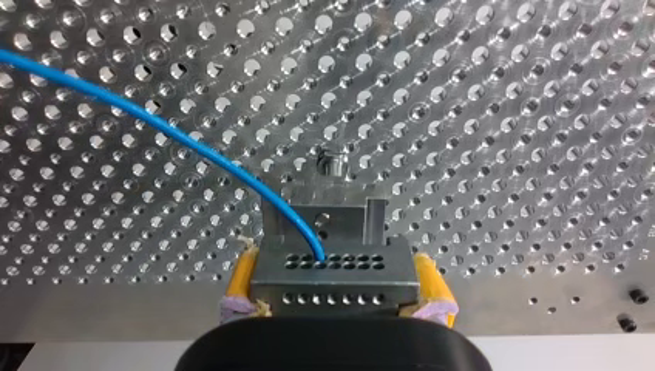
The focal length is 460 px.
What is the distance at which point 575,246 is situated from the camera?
1.055 feet

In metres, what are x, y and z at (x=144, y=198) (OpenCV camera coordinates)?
(-0.119, 0.000, 0.300)

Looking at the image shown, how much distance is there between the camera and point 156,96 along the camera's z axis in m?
0.264

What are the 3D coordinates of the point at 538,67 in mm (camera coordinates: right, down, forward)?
(115, -72, 257)

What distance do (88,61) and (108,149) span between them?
0.174 feet

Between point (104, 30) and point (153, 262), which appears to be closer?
point (104, 30)

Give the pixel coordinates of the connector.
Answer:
(334, 268)

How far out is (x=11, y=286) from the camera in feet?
1.098

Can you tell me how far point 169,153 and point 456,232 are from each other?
194mm

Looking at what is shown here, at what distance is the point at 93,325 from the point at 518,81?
341 mm

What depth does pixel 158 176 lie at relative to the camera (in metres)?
0.293

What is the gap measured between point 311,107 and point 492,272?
7.05 inches

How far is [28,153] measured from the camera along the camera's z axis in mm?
281

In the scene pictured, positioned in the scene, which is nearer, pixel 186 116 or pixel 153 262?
pixel 186 116

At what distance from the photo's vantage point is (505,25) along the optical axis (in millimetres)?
244

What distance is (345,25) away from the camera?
0.244 meters

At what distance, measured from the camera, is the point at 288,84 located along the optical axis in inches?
10.26

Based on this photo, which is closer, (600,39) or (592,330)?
(600,39)
